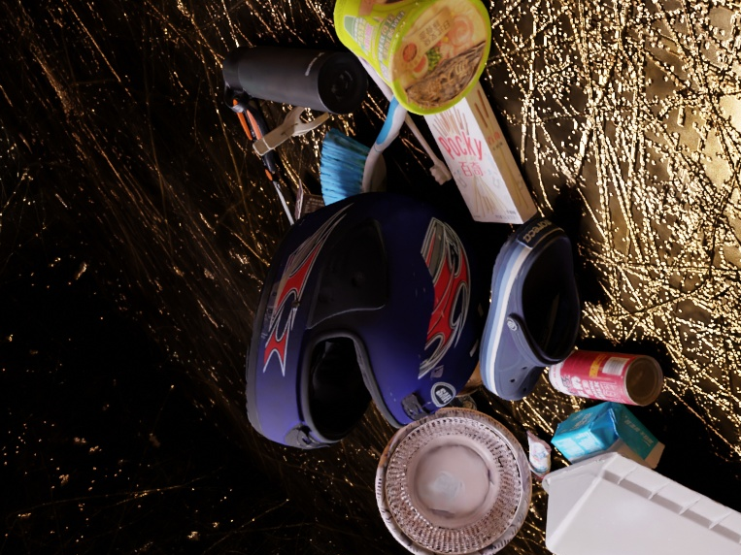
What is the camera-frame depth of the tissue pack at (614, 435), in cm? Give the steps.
Edge pixels: (551, 438), (664, 446)
Real span parallel to the image plane ~ 13.5 cm
Apparent span = sqrt((664 - 551)**2 + (446 - 438)**2) = 113 px
Focal length ~ 890 px
Distance = focal length * real span / apparent span = 890 * 13.5 / 113 = 106.3 cm
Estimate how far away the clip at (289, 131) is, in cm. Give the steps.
Edge pixels: (255, 153), (329, 113)
Real span parallel to the image plane ~ 10.5 cm
Apparent span = sqrt((329 - 255)**2 + (153 - 113)**2) = 84 px
Distance = focal length * real span / apparent span = 890 * 10.5 / 84 = 111.2 cm
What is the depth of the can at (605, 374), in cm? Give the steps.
Edge pixels: (548, 371), (663, 382)
Real span parallel to the image plane ~ 12.7 cm
Apparent span = sqrt((663 - 548)**2 + (382 - 371)**2) = 116 px
Distance = focal length * real span / apparent span = 890 * 12.7 / 116 = 97.4 cm
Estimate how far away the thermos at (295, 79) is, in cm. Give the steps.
Edge pixels: (223, 72), (367, 85)
Real span parallel to the image plane ~ 17.5 cm
Apparent span = sqrt((367 - 223)**2 + (85 - 72)**2) = 145 px
Distance = focal length * real span / apparent span = 890 * 17.5 / 145 = 107.4 cm
